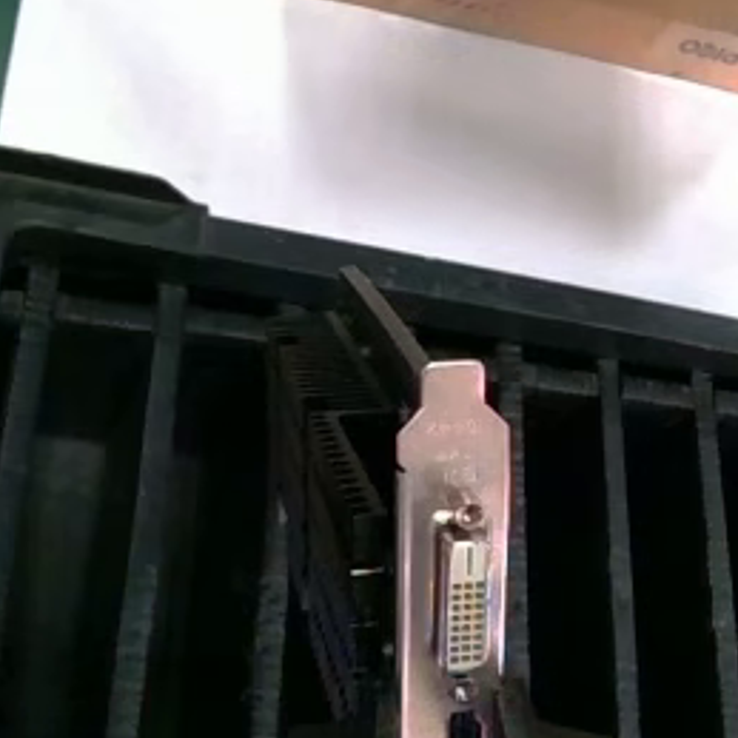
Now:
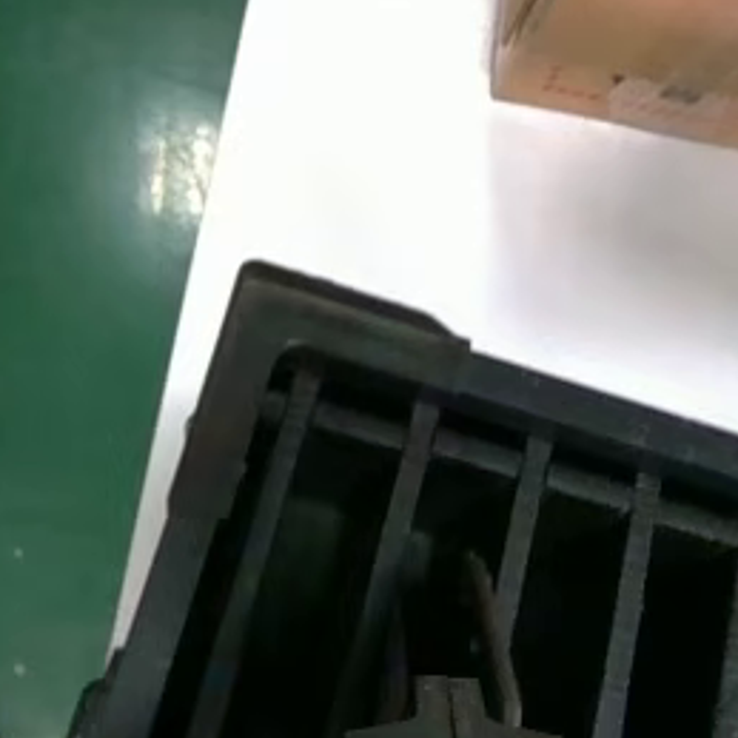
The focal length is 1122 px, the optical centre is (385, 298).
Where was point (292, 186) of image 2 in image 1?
[94, 64]
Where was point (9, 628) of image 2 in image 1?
out of view
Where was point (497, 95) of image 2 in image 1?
out of view
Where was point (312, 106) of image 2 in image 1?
out of view
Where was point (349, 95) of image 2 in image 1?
out of view
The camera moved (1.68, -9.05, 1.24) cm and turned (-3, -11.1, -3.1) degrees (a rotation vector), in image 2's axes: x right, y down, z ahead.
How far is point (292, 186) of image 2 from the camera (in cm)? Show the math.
Same point in image 1: (94, 64)
Lens distortion: small
With the camera's turn undone = (94, 64) rotated by (3, 11.1, 3.1) degrees = (330, 0)
Parallax in y = 0 − 186 = -186 px
Pixels from centre = 0 − 298 = -298 px
Depth = (focal length × move down − pixels from centre × move ahead) ÷ parallax = (1122 × (-9.05) − (-298) × 1.24) ÷ (-186) = (-10154.1 − (-369.52)) ÷ (-186) = -9784.58 ÷ (-186) = 52.6 cm
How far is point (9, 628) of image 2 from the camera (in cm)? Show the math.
Same point in image 1: out of view, so can't triangulate
Depth ≈ 105.5 cm
